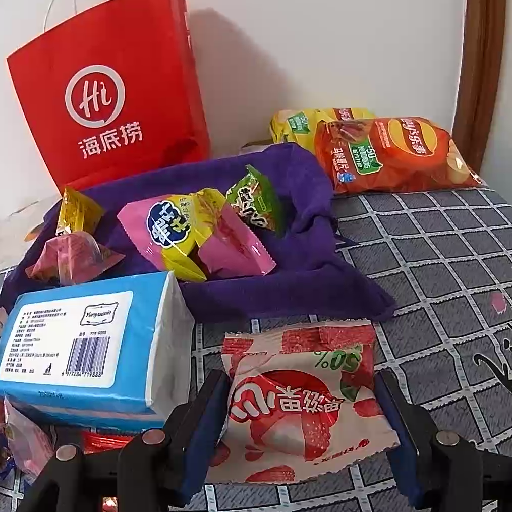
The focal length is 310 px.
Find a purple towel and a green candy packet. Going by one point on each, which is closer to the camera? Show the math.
Purple towel: pixel (305, 278), depth: about 20.4 cm
Green candy packet: pixel (254, 202), depth: about 26.2 cm
Comparison: 20.4 < 26.2
Closer: purple towel
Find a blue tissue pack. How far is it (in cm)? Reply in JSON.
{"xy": [93, 343], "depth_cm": 14.6}
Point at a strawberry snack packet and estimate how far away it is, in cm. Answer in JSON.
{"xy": [305, 404], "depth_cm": 9.7}
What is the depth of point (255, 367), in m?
0.103
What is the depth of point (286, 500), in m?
0.145
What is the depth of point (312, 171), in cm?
28.7
